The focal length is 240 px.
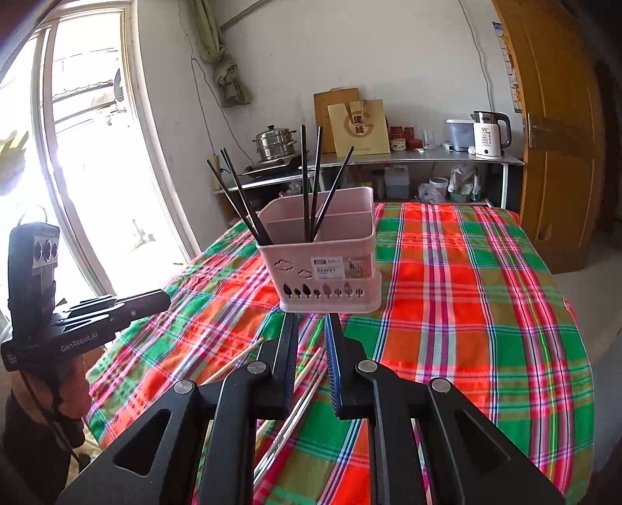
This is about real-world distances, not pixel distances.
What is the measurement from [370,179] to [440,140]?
1.807 feet

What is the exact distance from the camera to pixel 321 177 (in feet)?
4.029

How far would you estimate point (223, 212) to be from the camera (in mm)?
1561

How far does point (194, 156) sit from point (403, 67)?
143.5cm

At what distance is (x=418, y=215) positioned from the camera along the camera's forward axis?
1.636ft

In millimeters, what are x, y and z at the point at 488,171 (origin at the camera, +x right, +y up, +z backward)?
(1120, 563, -1111)

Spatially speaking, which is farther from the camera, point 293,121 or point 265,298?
point 293,121

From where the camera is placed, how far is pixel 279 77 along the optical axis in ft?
4.355

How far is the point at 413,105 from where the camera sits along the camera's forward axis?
1.154 m

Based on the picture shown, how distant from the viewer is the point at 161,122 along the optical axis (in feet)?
3.370

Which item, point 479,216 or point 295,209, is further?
point 479,216

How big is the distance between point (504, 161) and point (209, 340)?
4.241 ft

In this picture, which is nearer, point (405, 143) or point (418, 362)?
point (418, 362)

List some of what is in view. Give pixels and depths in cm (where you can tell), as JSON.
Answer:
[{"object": "window", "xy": [85, 155]}, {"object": "pink utensil basket", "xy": [331, 272], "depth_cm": 28.6}]

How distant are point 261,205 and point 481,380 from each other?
1539 millimetres

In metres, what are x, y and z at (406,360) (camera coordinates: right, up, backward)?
(0.104, -0.107, -0.228)

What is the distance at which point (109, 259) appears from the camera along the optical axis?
2467mm

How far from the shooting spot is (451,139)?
1058mm
